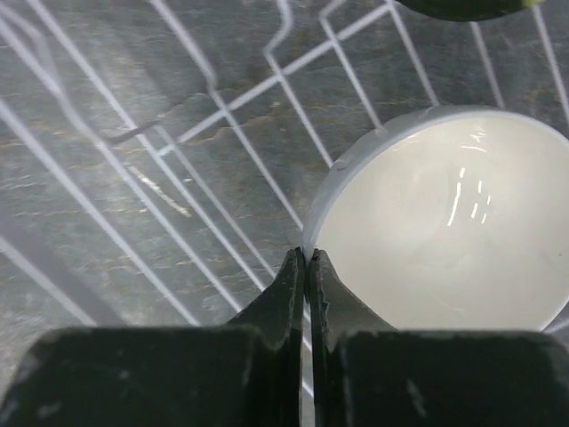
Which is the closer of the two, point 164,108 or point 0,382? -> Weighing point 164,108 against point 0,382 for camera distance, the nearer is point 164,108.
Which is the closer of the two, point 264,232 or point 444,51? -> Weighing point 264,232 against point 444,51 for camera distance, the nearer is point 444,51.
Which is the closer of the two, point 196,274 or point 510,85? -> Weighing point 196,274 against point 510,85 for camera distance, the nearer is point 510,85.
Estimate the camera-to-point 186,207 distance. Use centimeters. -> The depth of point 186,207 is 24 cm.
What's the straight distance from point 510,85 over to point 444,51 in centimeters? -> The real-world distance between point 510,85 and point 444,51 is approximately 4 cm.
